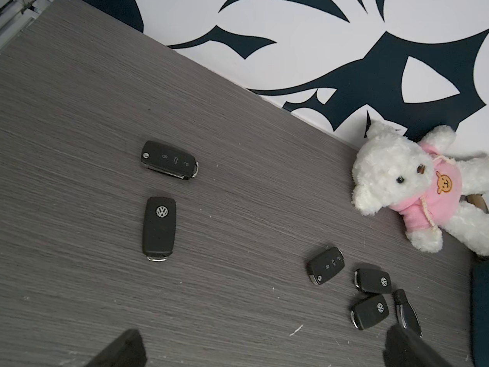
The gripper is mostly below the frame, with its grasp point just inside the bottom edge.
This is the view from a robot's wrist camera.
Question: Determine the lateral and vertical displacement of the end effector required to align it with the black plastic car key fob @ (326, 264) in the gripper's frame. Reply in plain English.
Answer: The sideways and vertical offset from the gripper's axis to the black plastic car key fob @ (326, 264) is 9.5 cm right and 16.0 cm down.

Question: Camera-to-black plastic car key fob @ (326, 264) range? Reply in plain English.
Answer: It's roughly 37.4 cm from the lens.

